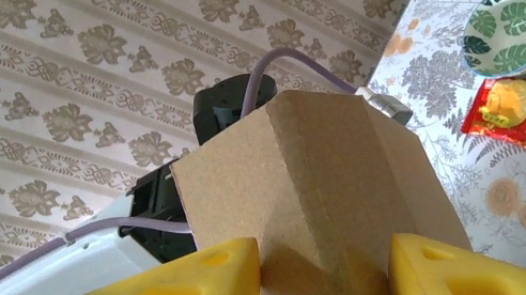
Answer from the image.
Which side edge of the image, left or right, would the red packet at (505, 112) reach first if pushed sideways along the shortest route out?
[a] right
[b] left
Answer: [a]
Which way must the camera pan, left or right, for the red packet at (505, 112) to leave the frame without ever passing the middle?
[a] right
[b] left
Answer: [b]
